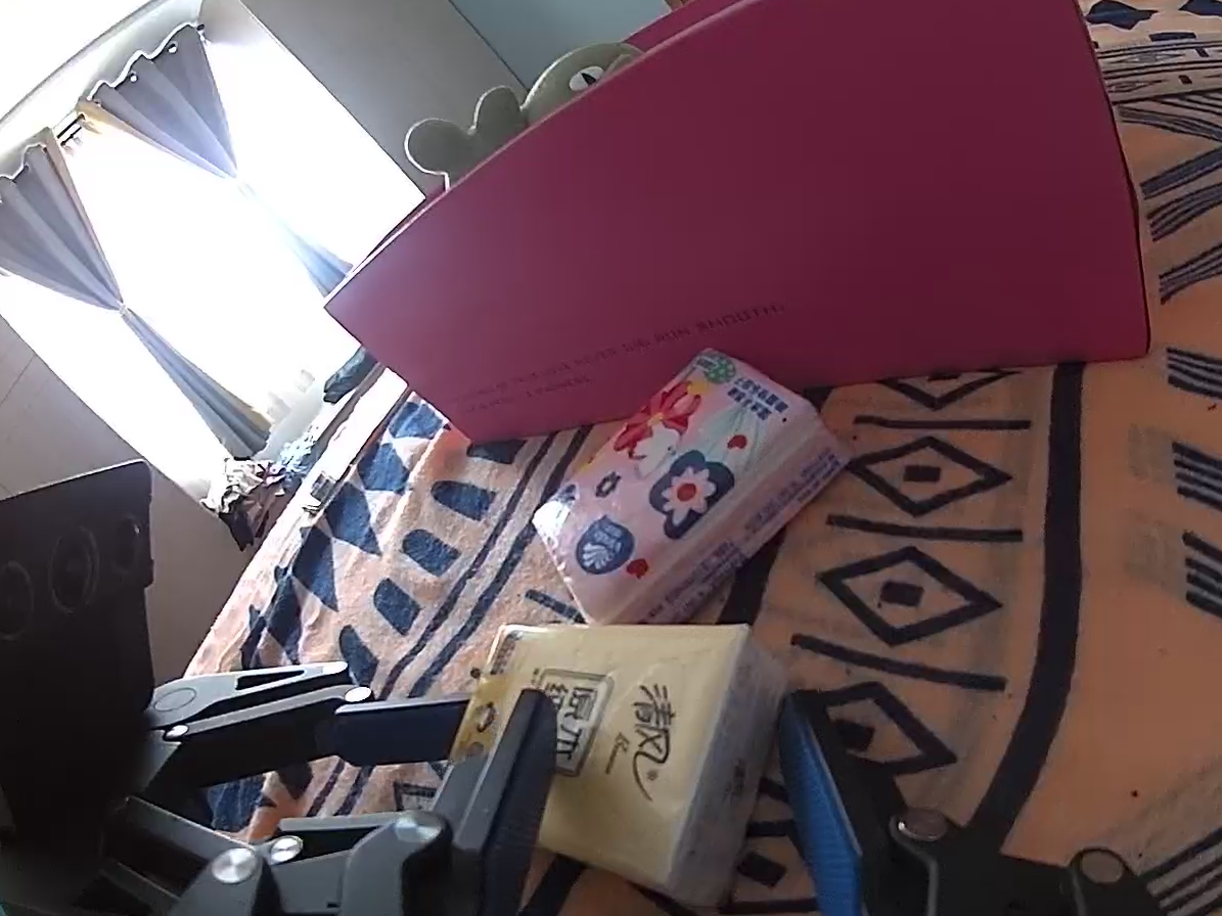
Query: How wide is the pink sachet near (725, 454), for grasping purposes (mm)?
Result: I'd estimate 70 millimeters.
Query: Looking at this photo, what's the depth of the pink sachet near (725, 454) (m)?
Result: 0.143 meters.
